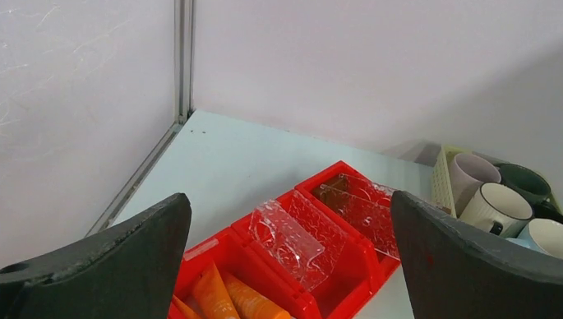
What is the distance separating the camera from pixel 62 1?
38.7cm

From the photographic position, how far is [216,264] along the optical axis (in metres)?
0.450

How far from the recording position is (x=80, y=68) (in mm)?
444

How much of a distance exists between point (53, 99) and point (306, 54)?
0.444m

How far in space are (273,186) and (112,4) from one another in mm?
374

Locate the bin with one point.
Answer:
(288,205)

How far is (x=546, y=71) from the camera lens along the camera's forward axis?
63.9 centimetres

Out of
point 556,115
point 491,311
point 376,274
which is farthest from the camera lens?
point 556,115

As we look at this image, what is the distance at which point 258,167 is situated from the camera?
2.236 feet

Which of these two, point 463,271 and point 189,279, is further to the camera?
point 189,279

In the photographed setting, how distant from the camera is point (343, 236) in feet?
1.536

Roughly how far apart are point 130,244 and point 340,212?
0.449 m

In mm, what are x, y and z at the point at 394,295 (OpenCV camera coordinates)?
(166, 198, 510)

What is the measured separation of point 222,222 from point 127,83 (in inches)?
10.45

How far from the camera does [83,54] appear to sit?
0.442m

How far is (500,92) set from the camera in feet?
2.216

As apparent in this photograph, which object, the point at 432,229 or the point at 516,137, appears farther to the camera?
the point at 516,137

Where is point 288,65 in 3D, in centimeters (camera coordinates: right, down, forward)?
(1.6, -19.1, 71.7)
